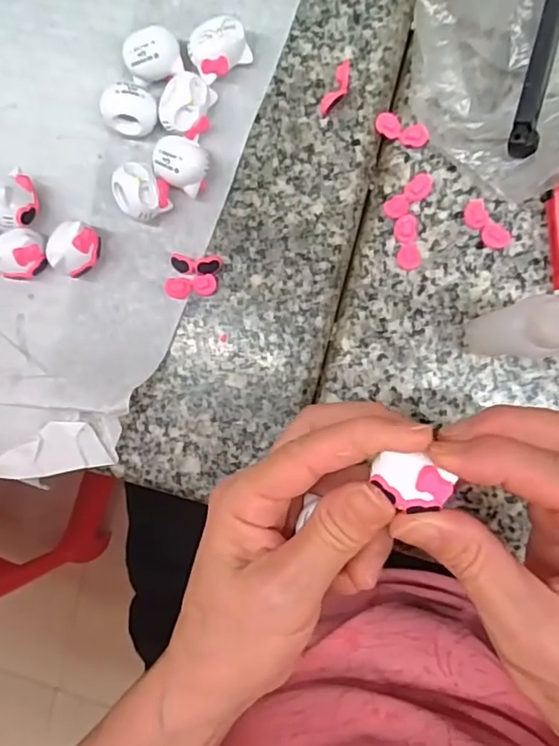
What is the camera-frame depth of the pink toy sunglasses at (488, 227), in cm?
26.0
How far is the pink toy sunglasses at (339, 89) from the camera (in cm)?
26.2
